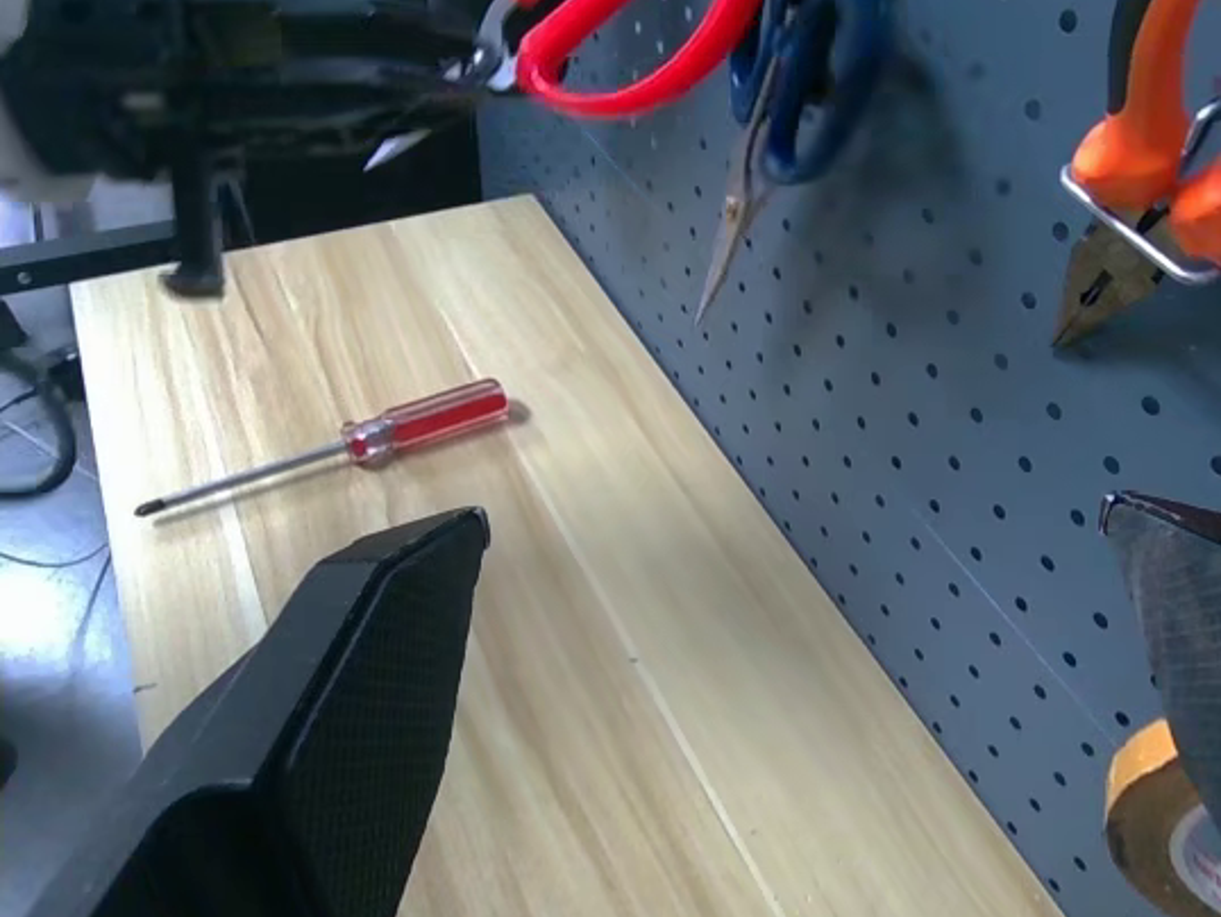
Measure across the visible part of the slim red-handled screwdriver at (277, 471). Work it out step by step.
Real size ~ 18.6 cm
Edges: (140, 516), (507, 397)
Size in the image = sqrt((507 - 140)**2 + (516 - 397)**2) = 386 px
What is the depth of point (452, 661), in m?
0.10
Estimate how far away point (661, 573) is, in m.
0.43
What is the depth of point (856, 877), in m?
0.35
